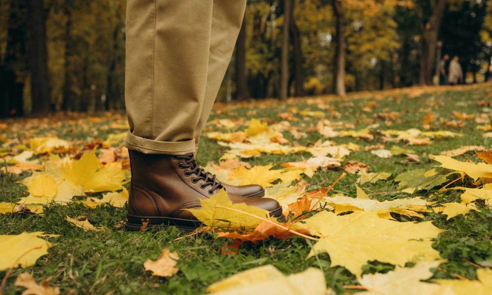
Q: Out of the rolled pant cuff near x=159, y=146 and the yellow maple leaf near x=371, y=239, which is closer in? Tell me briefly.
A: The nearer one is the yellow maple leaf.
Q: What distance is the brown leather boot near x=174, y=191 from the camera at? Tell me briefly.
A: Maybe 855 millimetres.
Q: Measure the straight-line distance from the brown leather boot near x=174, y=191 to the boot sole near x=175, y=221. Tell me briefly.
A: It comes to 57 millimetres.
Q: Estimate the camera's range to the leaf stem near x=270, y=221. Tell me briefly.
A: The depth is 716 millimetres.
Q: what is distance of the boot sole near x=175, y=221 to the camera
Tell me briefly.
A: Approximately 851 millimetres.
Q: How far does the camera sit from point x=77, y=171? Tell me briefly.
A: I'd estimate 1017 millimetres.
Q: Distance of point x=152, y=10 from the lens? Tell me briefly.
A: 792 millimetres.
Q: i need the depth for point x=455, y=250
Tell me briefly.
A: It's about 676 millimetres away.
